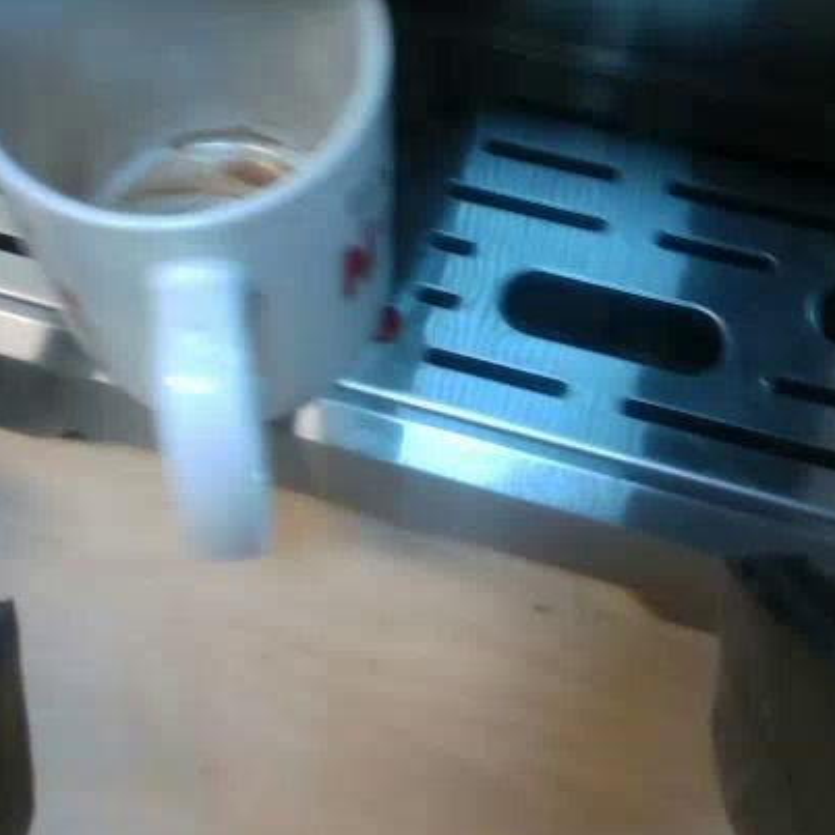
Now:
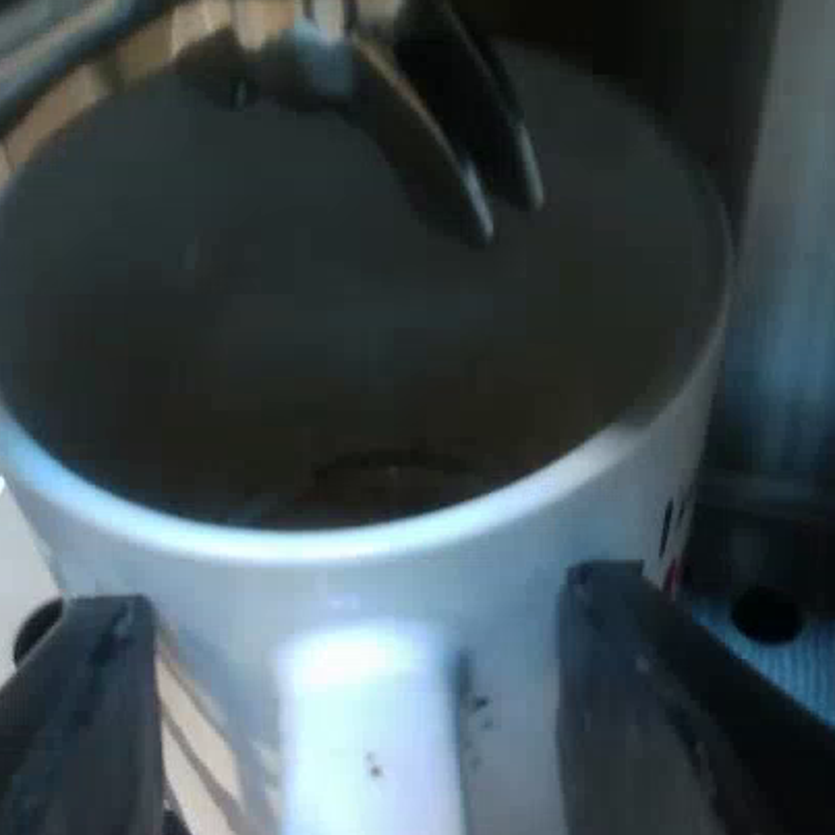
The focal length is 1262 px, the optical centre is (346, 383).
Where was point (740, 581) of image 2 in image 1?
[435, 80]
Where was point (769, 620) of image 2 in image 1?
[448, 104]
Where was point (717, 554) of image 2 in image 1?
[424, 64]
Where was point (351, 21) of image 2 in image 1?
out of view
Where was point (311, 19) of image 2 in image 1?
out of view
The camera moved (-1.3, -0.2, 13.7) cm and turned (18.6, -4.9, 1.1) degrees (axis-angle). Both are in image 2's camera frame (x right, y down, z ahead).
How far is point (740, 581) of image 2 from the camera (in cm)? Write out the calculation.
Match in image 1: (435, 80)
Lens distortion: small
With the camera's turn undone = (435, 80) rotated by (-18.6, 4.9, -1.1) degrees = (540, 492)
Disparity in x = 540 - 740 = -200 px
Pixels from centre = 540 - 346 = 194 px
Depth = (focal length * move right - pixels from centre * move ahead) / disparity = (1262 * (-1.3) - 194 * 13.7) / (-200) = (-1640.6 - 2657.8) / (-200) = -4298.4 / (-200) = 21.5 cm
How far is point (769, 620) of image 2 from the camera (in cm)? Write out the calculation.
Match in image 1: (448, 104)
Lens distortion: small
With the camera's turn undone = (448, 104) rotated by (-18.6, 4.9, -1.1) degrees = (554, 515)
Disparity in x = 554 - 769 = -215 px
Pixels from centre = 554 - 346 = 208 px
Depth = (focal length * move right - pixels from centre * move ahead) / disparity = (1262 * (-1.3) - 208 * 13.7) / (-215) = (-1640.6 - 2849.6) / (-215) = -4490.2 / (-215) = 20.9 cm
